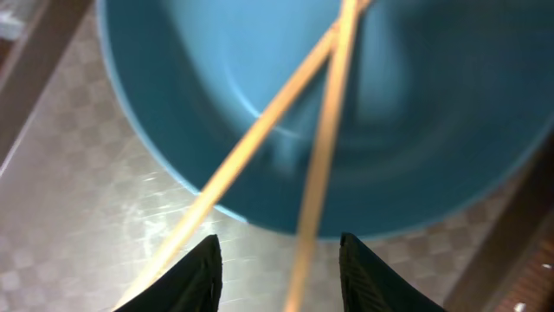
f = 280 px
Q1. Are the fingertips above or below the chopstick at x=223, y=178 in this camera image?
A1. The fingertips appear below the chopstick at x=223, y=178 in the camera image.

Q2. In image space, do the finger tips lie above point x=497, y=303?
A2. Yes.

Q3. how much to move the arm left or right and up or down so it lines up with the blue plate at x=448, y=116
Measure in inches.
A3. You'd go 3.6 inches to the right and 1.1 inches up.

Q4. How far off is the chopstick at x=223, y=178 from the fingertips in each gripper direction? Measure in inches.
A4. I'd say 0.9 inches to the left, 0.4 inches up and 1.4 inches forward.

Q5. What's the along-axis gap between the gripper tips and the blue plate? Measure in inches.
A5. 2.7 inches more.

